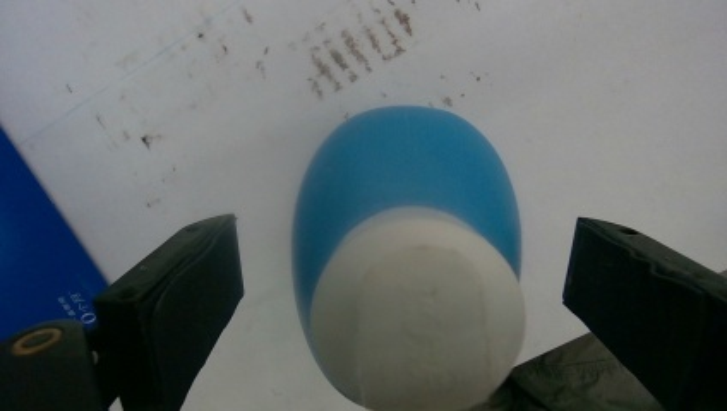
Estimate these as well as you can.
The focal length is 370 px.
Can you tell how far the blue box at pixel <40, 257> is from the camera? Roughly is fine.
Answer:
It's roughly 0.22 metres from the lens.
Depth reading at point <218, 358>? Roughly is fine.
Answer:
It's about 0.27 metres away.
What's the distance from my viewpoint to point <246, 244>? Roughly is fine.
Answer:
It's 0.25 metres away.
